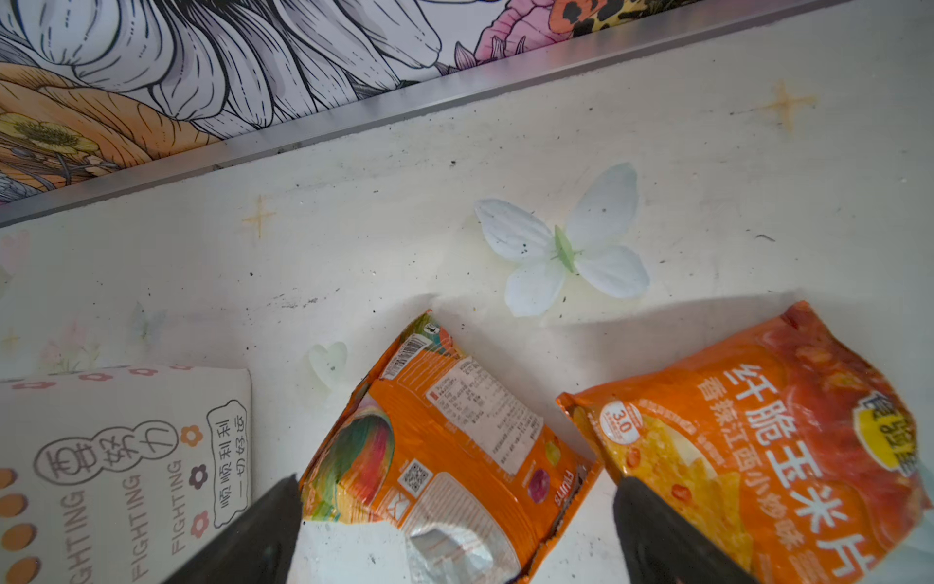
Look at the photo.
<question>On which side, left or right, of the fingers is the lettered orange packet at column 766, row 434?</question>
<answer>Right</answer>
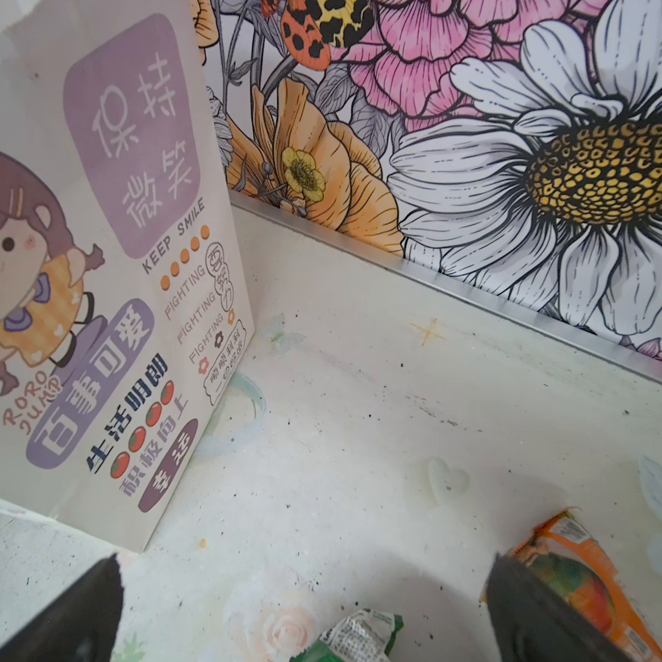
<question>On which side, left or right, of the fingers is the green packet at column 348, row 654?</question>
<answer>Right</answer>
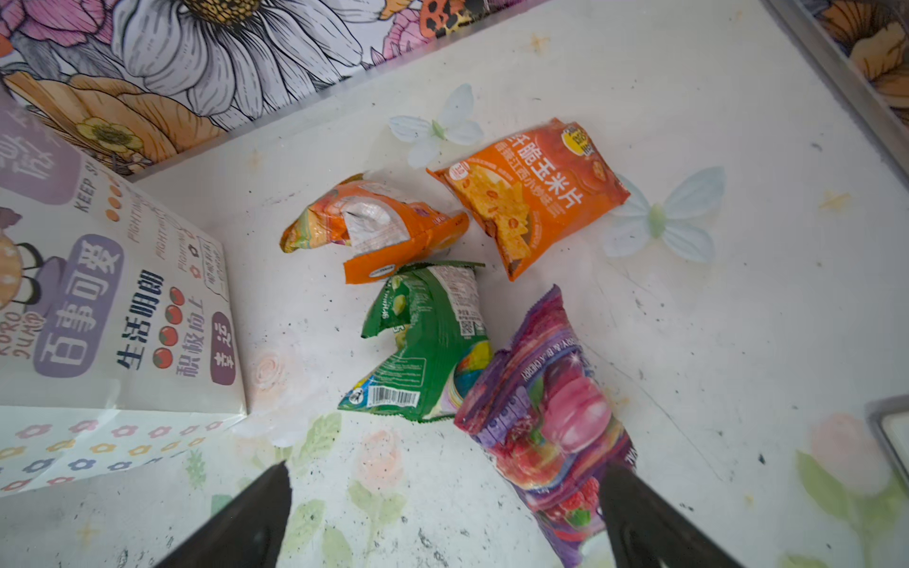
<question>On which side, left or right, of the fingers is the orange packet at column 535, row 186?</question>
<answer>Right</answer>
